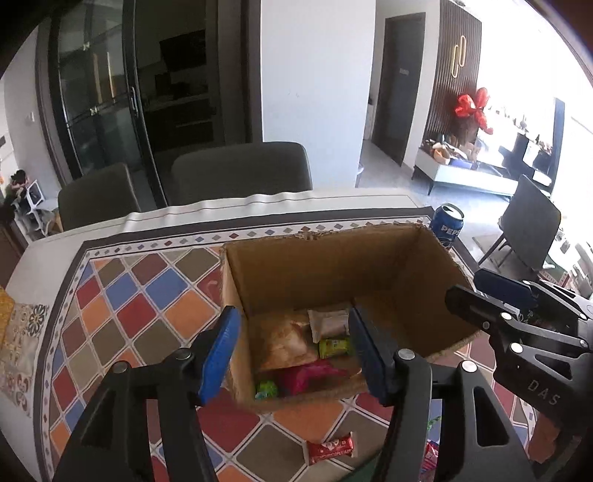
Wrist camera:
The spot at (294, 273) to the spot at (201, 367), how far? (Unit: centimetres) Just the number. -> 18.7
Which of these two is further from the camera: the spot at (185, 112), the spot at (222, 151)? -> spot at (185, 112)
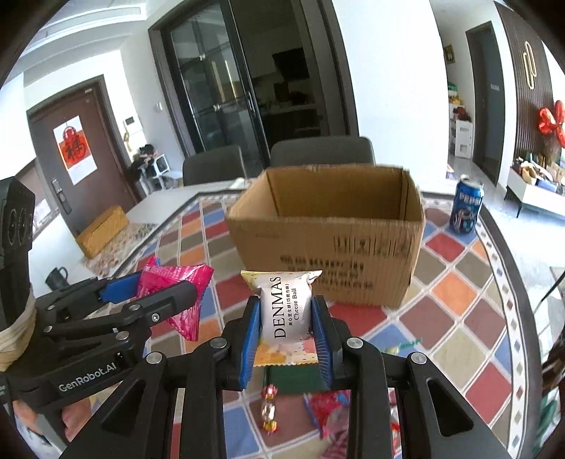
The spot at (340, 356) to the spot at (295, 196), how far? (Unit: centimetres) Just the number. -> 32.5
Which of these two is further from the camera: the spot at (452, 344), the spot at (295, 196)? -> spot at (295, 196)
